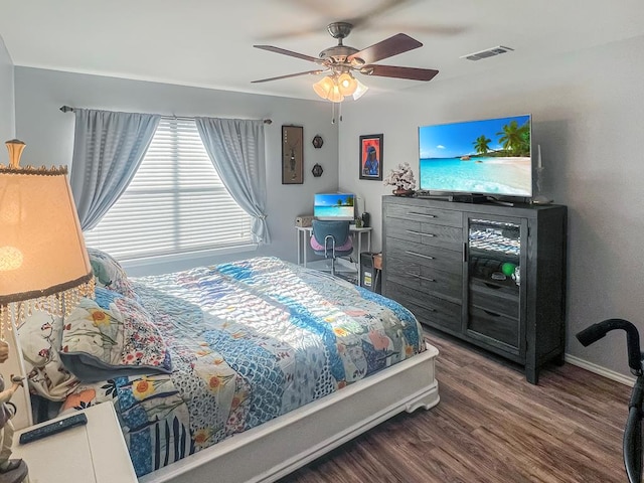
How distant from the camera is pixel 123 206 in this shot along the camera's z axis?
414 cm

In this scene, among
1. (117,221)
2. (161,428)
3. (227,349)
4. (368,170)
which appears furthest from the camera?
(368,170)

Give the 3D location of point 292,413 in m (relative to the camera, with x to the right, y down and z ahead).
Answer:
(-0.15, 0.86, 2.05)

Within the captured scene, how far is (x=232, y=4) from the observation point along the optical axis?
2.18 meters

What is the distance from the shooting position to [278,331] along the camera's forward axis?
2.32 m

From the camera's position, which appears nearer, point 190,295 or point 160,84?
point 190,295

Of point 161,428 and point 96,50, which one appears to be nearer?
point 161,428

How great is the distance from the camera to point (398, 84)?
4230 millimetres

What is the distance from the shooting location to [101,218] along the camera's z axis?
3979 millimetres

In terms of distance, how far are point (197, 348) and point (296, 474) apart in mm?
827

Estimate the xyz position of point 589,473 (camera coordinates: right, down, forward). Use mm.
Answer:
(1366, 1186, 2092)

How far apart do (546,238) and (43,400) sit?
10.1ft

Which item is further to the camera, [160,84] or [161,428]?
[160,84]

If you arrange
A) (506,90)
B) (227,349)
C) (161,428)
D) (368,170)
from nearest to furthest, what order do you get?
(161,428) < (227,349) < (506,90) < (368,170)

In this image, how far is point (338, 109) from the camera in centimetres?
548

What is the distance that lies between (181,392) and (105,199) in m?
2.85

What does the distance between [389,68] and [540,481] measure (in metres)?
2.41

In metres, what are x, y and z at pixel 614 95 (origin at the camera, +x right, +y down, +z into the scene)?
(2.03, -1.02, 2.84)

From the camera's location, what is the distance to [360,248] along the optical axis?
17.4 feet

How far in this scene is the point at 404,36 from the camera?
200cm

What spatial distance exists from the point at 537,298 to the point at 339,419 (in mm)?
1707

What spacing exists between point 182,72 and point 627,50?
3.48 metres

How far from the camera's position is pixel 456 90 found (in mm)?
3934
